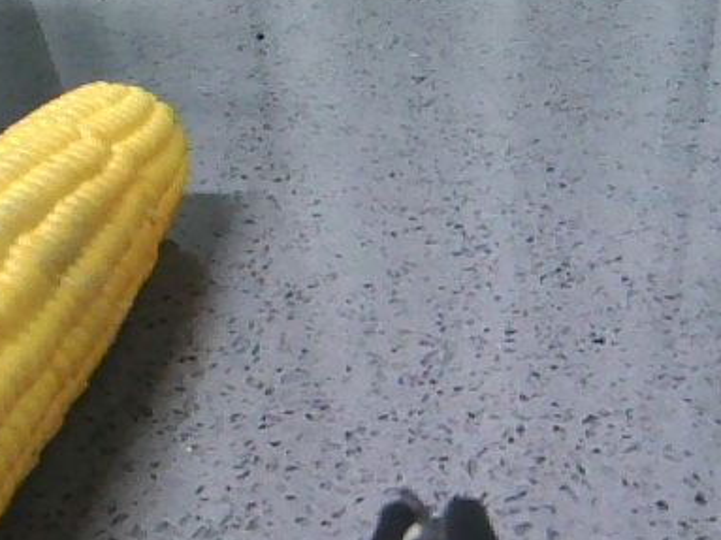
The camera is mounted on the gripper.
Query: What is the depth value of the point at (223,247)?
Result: 26cm
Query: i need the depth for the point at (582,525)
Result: 17cm
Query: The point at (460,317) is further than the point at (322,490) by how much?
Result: 4cm
